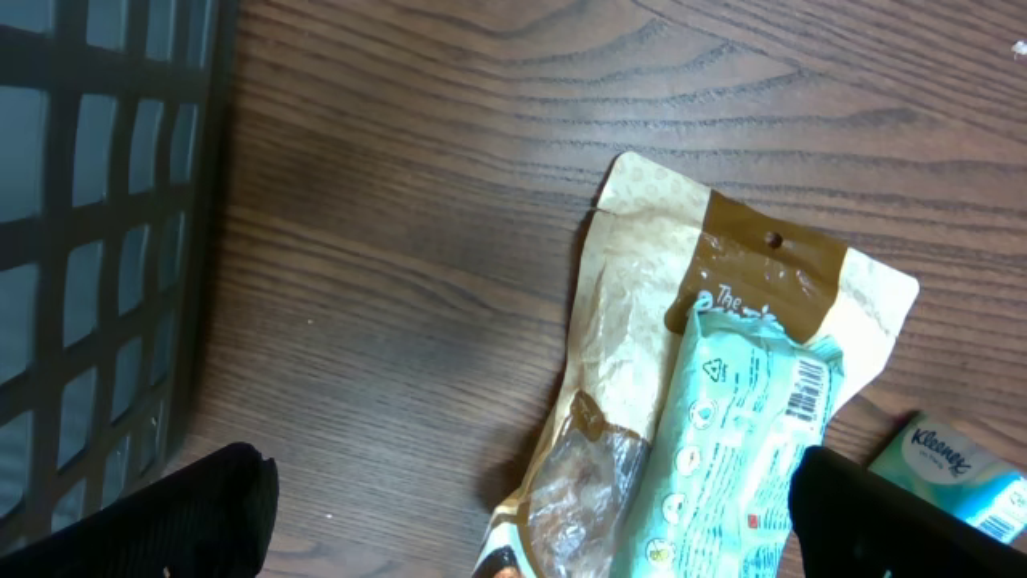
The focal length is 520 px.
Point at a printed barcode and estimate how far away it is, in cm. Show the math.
Position in the image: (807, 384)
Opposite edges: (800, 418), (813, 363)
Size in pixels = √((813 − 800)² + (418 − 363)²) = 57 px
True size ≈ 2.3 cm
Depth = focal length × true size / size in pixels = 520 × 2.3 / 57 = 21.0 cm
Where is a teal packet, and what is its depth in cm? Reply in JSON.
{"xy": [755, 384], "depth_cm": 20.5}
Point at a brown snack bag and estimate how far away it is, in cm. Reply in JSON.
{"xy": [686, 249], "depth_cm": 21.5}
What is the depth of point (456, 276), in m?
0.233
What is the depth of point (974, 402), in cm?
25.6
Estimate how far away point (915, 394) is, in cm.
25.4
